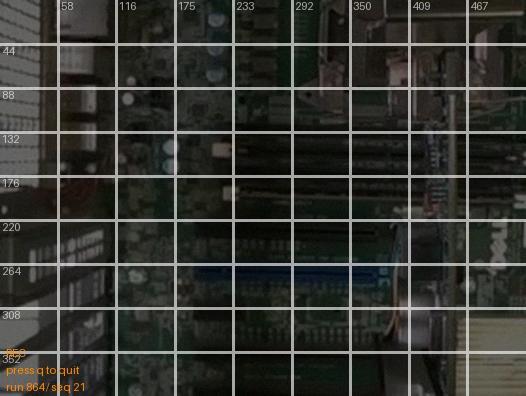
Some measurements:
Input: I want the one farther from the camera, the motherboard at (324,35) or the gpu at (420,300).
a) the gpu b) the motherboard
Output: b)
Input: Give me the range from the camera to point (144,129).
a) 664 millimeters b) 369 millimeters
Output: b)
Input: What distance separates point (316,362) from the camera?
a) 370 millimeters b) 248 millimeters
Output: a)
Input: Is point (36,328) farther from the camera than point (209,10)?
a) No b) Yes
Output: a)
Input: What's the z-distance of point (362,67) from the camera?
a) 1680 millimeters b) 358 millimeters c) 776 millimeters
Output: b)
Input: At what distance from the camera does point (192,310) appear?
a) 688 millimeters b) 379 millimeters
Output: b)
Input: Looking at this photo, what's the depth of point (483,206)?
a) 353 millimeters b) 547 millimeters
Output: a)
